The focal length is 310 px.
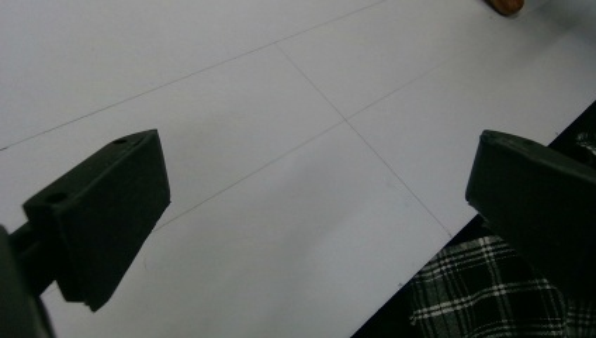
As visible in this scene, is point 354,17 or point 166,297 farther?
point 354,17

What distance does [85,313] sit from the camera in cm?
14.5

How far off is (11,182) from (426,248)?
0.244 meters

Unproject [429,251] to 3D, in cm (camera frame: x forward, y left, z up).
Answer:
(18.9, -8.2, -5.1)

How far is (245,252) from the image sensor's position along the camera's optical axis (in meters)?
0.171

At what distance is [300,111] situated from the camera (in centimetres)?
22.5

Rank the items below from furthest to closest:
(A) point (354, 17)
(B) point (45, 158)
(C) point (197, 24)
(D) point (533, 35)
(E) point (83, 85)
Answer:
(D) point (533, 35) > (A) point (354, 17) > (C) point (197, 24) > (E) point (83, 85) > (B) point (45, 158)

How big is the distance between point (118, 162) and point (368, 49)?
24.9 cm

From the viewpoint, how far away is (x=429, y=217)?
200 mm

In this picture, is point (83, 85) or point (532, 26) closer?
point (83, 85)

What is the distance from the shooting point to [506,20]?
326 millimetres

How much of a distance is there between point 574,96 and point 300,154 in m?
0.276

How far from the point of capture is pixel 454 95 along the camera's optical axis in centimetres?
25.9

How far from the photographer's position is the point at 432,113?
0.804 feet

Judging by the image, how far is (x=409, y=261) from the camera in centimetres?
18.4

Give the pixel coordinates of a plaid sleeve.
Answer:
(492,296)

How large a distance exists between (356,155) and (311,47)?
0.109 meters

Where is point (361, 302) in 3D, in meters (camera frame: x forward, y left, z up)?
(0.168, -0.035, -0.073)
